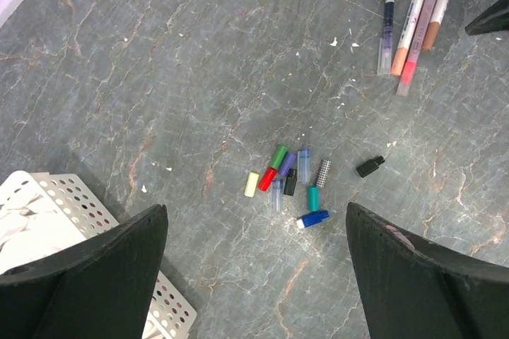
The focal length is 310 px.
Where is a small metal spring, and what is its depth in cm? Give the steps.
Pixel: (324, 169)
Edge pixels: (319, 187), (326, 160)
Size in the image = √((326 - 319)² + (187 - 160)²) = 28 px
True size ≈ 3.4 cm
Depth = focal length · true size / size in the image = 310 · 3.4 / 28 = 37.6 cm
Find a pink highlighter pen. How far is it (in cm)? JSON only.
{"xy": [416, 51], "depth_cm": 35.2}
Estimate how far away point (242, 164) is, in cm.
40.0
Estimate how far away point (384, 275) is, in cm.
10.0
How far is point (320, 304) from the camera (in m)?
0.397
